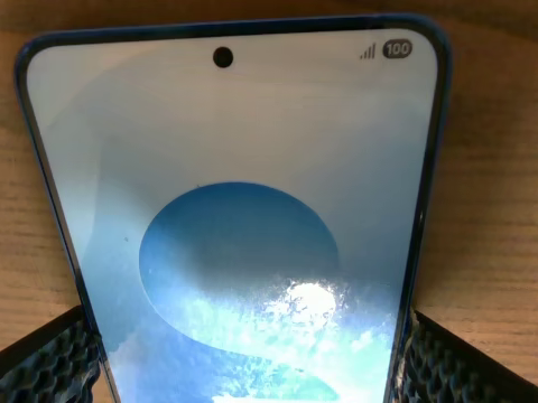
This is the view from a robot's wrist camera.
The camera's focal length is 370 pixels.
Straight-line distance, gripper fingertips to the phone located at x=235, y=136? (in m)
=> ~0.053 metres
